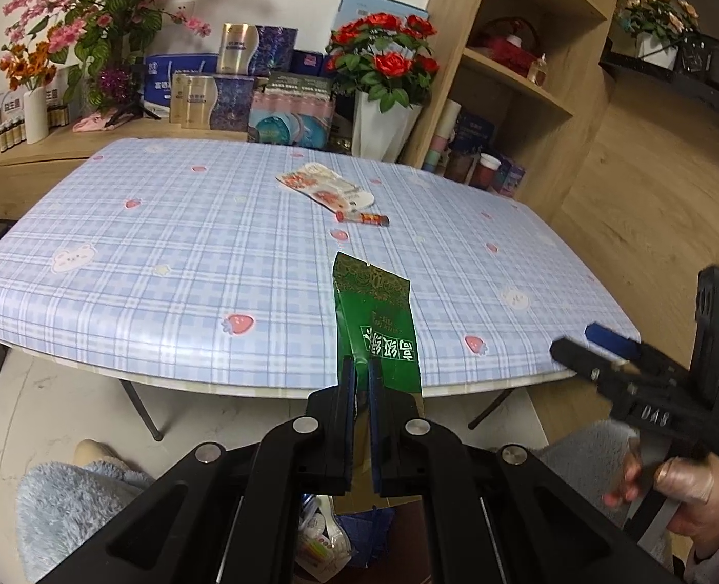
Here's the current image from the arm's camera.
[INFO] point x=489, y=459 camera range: 2.6in.
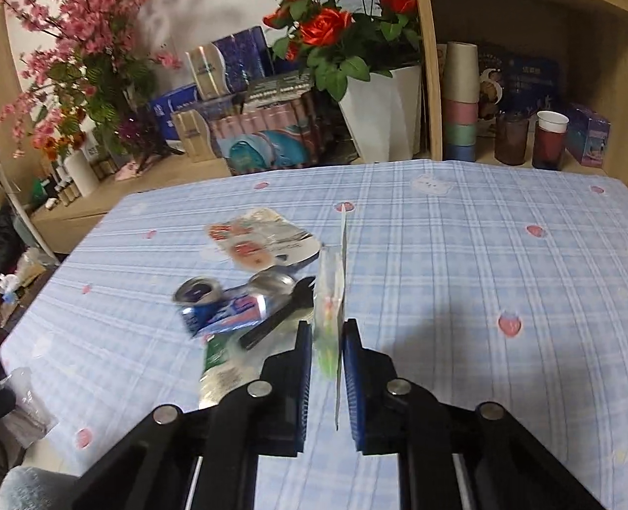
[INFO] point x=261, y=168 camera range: 23.5in.
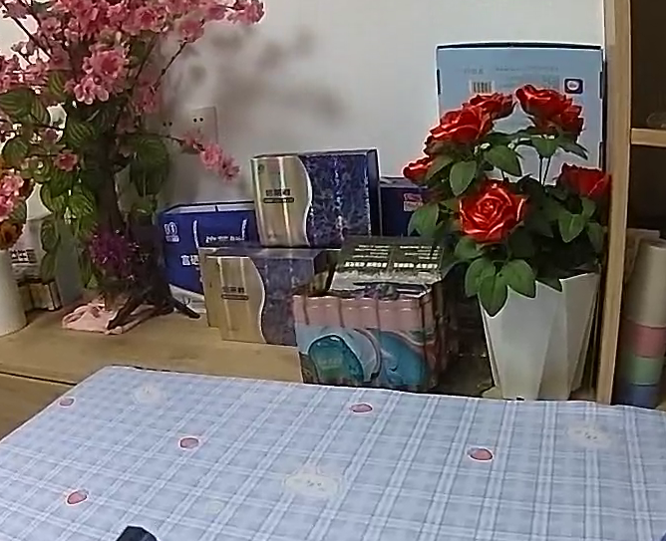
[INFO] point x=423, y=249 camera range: 37.8in.
